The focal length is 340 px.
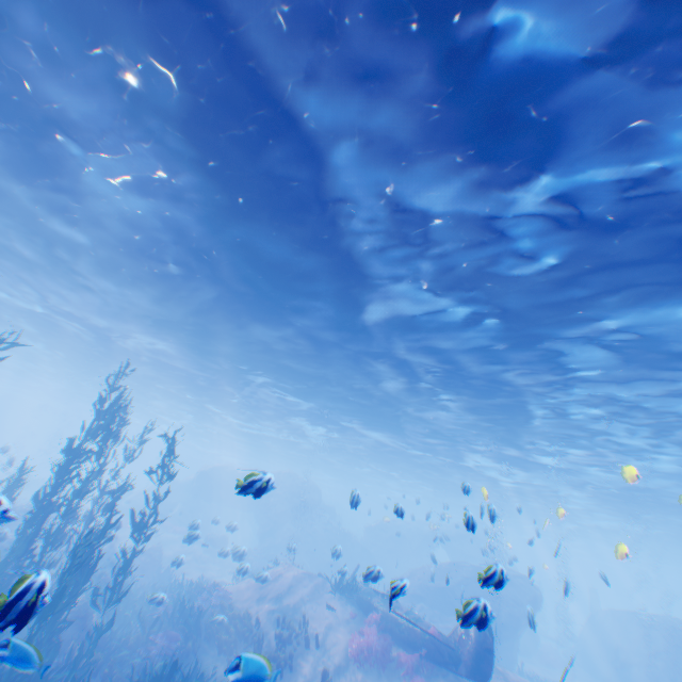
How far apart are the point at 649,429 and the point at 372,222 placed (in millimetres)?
16299

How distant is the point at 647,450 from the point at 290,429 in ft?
85.8

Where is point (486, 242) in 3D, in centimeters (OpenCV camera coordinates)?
(371, -251, 870)

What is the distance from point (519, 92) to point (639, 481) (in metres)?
26.2

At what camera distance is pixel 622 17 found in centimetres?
482

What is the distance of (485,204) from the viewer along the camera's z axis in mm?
7793

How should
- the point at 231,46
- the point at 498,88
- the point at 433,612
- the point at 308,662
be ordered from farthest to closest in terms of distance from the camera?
the point at 433,612, the point at 308,662, the point at 231,46, the point at 498,88

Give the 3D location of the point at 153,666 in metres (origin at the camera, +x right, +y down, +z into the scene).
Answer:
(-5.27, 9.17, 9.61)

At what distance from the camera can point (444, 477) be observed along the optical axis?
3553cm

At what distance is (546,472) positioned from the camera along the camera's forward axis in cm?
2514

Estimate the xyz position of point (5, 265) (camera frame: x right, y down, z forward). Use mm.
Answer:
(-16309, -3656, 16594)

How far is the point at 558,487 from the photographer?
27953 millimetres

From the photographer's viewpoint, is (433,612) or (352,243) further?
(433,612)

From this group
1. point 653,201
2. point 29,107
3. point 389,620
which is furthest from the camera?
point 389,620

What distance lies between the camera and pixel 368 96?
6457 millimetres

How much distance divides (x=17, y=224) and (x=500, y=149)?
1691 centimetres

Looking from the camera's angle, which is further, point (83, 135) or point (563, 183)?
point (83, 135)

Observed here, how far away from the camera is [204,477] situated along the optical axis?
1478 inches

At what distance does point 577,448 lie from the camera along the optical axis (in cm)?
1945

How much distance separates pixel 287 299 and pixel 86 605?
12806 millimetres

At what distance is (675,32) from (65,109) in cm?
1197

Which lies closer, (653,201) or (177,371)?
(653,201)

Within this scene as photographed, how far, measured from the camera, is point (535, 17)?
503 cm
